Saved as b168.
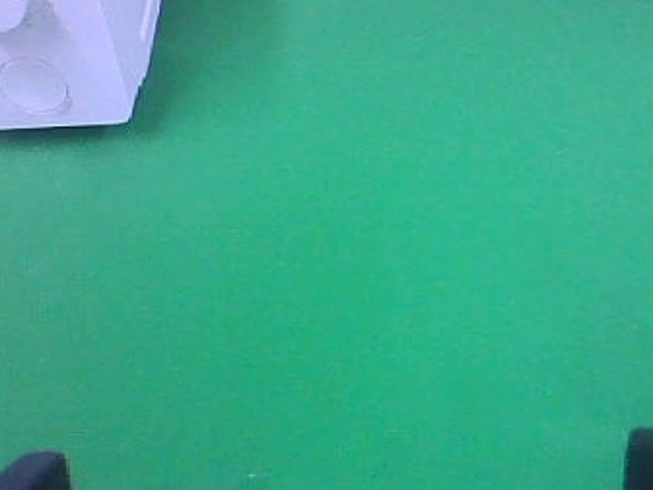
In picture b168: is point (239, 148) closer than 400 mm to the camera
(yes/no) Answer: No
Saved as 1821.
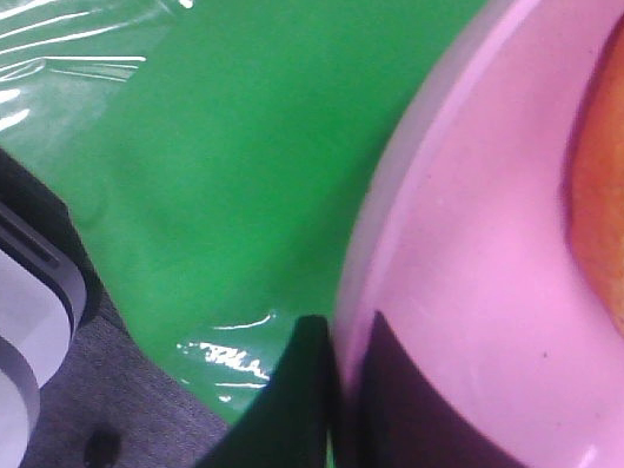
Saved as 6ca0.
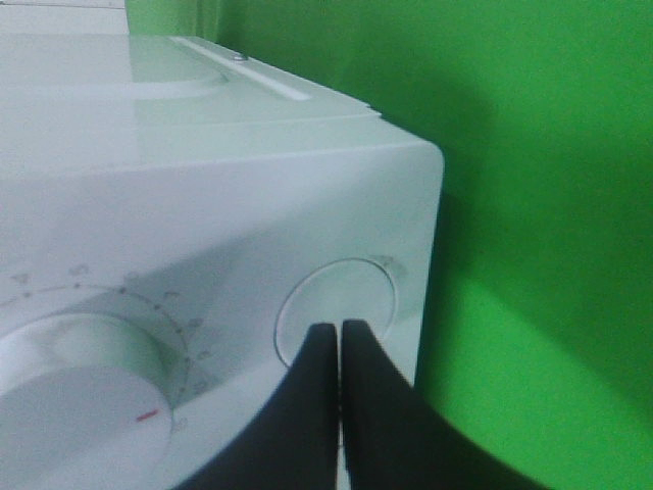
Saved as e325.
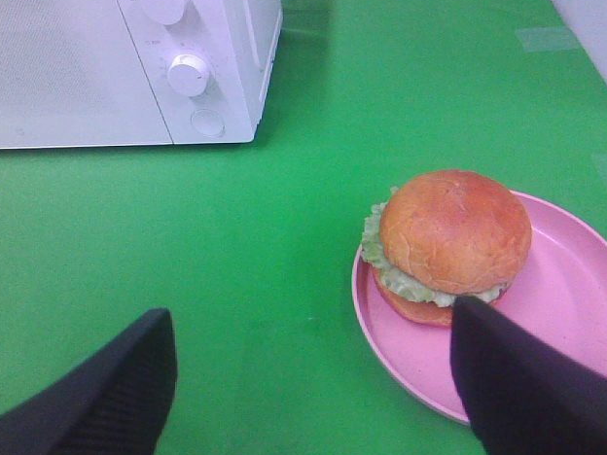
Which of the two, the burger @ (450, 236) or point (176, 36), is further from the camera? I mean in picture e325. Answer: That's point (176, 36).
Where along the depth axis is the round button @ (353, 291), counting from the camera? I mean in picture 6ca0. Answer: Maybe 130 mm.
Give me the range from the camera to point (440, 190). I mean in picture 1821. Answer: 118 mm, roughly.
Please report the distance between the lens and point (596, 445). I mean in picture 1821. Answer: I'd say 149 mm.
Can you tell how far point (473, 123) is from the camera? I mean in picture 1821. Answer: About 116 mm from the camera.
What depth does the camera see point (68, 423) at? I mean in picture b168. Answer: The camera is 422 mm from point (68, 423).
